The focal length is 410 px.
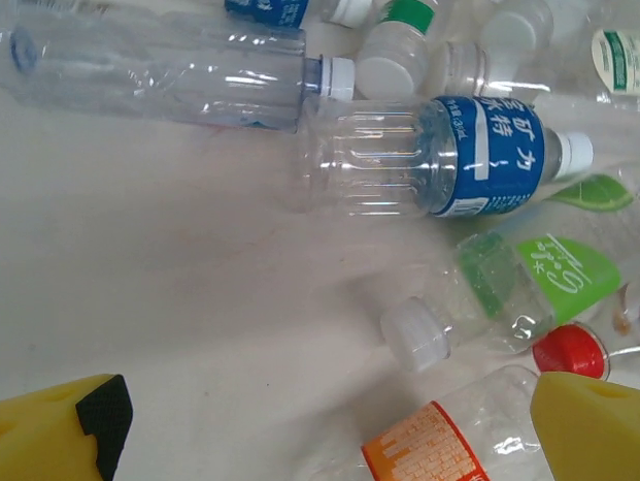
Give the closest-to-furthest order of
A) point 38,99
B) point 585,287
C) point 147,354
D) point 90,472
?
1. point 90,472
2. point 585,287
3. point 147,354
4. point 38,99

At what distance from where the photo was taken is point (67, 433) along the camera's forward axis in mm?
74

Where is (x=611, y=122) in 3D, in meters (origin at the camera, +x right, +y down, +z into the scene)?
(0.167, -0.067, 0.228)

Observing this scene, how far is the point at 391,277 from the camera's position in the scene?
0.231 meters

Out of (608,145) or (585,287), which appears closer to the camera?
(585,287)

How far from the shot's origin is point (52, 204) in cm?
22.1

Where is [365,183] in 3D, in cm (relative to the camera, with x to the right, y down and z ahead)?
(2.1, -2.7, 19.1)

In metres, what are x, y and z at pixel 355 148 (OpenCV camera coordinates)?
(0.016, -0.042, 0.187)

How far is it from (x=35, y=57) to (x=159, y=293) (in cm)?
13.2

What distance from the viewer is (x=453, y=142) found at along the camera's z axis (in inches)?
7.53

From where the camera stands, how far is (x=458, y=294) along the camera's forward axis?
207 mm

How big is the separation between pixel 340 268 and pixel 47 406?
0.167m

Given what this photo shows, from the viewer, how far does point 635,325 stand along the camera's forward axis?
232 millimetres

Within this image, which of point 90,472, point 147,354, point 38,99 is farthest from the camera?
point 38,99

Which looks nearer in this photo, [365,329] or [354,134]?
[354,134]

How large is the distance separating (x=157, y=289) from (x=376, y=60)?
0.171m

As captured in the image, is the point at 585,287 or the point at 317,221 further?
the point at 317,221

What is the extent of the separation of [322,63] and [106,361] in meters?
0.189

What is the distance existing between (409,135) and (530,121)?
2.41 inches

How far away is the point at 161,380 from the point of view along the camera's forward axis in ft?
0.665

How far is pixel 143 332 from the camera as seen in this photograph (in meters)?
0.208

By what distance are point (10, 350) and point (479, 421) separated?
0.229m

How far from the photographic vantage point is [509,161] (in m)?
0.192
